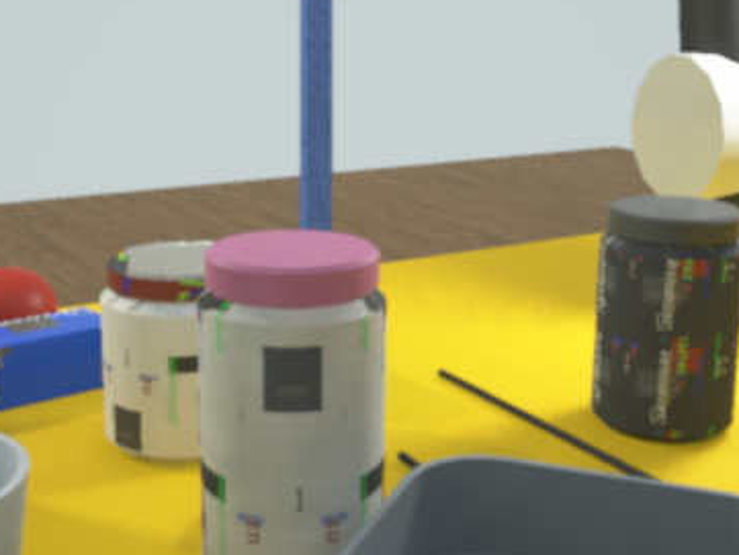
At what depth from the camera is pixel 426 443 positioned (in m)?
0.647

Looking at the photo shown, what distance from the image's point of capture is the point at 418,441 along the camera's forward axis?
649 mm

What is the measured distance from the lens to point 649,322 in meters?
0.631

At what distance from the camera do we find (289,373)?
1.400 ft

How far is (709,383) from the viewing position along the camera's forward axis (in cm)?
63.8

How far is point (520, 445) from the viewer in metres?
0.646

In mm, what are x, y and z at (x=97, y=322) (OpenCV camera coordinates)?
(-163, 27, 719)

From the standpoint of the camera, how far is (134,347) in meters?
0.598

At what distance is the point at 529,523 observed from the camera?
51.2 cm

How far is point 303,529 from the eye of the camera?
0.442 metres
